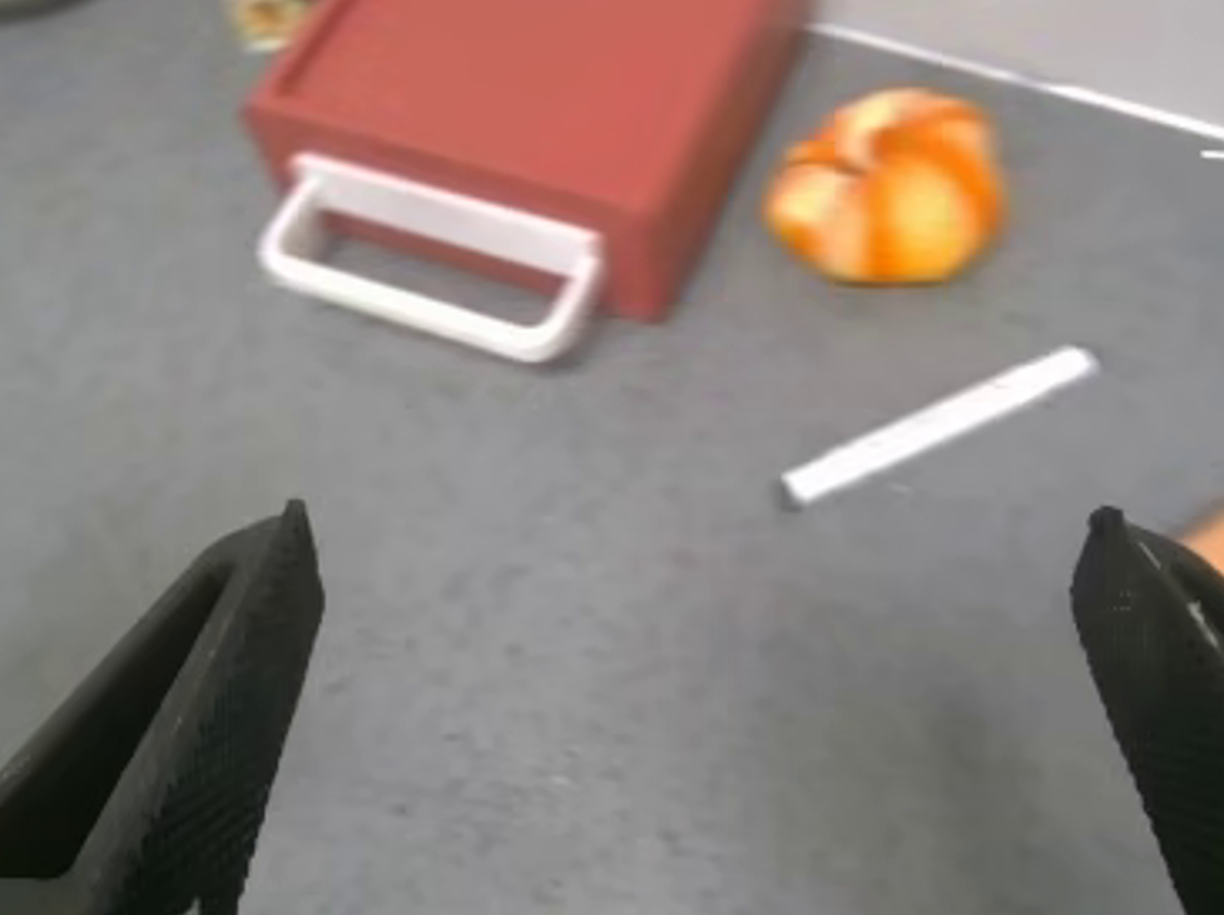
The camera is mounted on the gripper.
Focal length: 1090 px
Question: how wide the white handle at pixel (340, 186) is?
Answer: 6.2 centimeters.

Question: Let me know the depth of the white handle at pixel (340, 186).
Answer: 49.1 centimeters.

